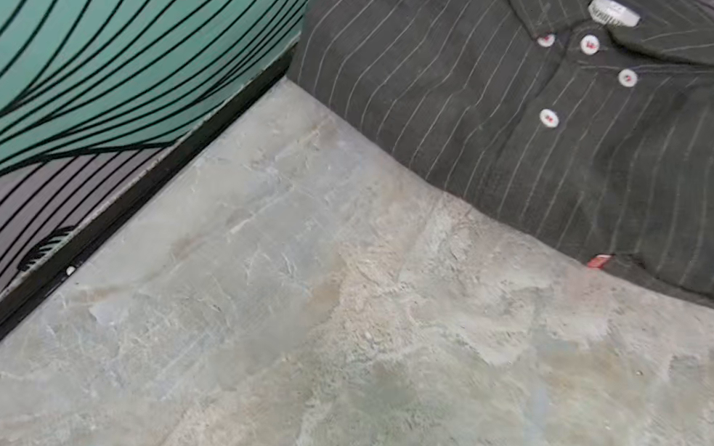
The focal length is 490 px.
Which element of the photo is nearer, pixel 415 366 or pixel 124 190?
pixel 415 366

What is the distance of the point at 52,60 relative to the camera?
0.832 feet

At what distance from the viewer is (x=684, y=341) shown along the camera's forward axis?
240 millimetres

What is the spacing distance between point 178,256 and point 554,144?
0.672 ft

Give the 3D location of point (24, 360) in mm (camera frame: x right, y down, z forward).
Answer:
(-141, 56, 218)

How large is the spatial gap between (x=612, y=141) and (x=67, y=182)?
31.5 cm

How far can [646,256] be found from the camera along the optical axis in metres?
0.223

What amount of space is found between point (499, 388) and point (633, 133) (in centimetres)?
17.1

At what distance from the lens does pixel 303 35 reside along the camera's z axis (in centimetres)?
28.9

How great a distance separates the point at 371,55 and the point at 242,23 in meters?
0.115

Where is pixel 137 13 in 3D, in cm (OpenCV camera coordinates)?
(-11.5, -10.3, 28.2)

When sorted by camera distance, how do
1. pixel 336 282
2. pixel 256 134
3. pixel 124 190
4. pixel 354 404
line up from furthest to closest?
pixel 124 190 → pixel 256 134 → pixel 336 282 → pixel 354 404

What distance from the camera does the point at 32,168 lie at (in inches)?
10.59

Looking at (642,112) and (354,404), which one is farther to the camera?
(642,112)

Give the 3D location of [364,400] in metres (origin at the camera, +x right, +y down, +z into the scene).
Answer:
(0.004, 0.075, 0.215)

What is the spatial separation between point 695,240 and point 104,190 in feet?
1.073

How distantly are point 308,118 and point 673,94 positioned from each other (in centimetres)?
22.8

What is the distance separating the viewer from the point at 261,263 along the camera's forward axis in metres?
0.249

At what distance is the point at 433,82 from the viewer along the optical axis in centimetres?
29.1

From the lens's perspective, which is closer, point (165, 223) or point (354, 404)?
point (354, 404)

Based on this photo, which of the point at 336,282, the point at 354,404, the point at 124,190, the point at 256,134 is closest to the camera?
the point at 354,404

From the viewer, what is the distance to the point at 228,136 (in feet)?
0.959

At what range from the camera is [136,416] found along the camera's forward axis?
207 mm
